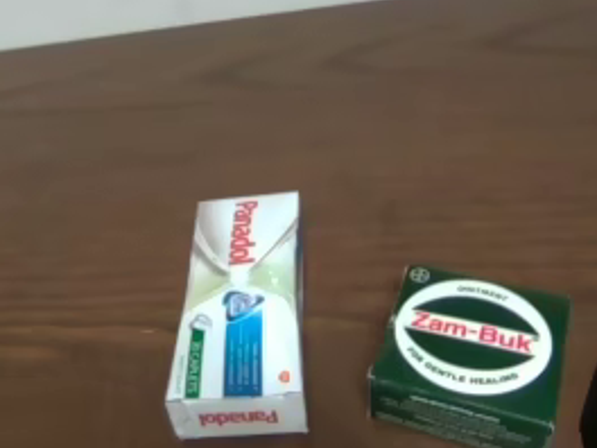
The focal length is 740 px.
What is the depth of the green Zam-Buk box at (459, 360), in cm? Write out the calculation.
Actual span: about 6.1 cm
Endpoints: (382, 344), (559, 382)
Span in the image = sqrt((559 - 382)^2 + (382 - 344)^2) = 181 px
Distance = focal length * actual span / span in the image = 740 * 6.1 / 181 = 24.9 cm
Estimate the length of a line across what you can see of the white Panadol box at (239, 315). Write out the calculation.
Actual span: about 4.7 cm
Endpoints: (182, 317), (300, 313)
Span in the image = sqrt((300 - 182)^2 + (317 - 313)^2) = 118 px
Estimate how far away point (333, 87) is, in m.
0.494
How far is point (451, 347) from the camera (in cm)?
26.8
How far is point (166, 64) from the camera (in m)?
0.559
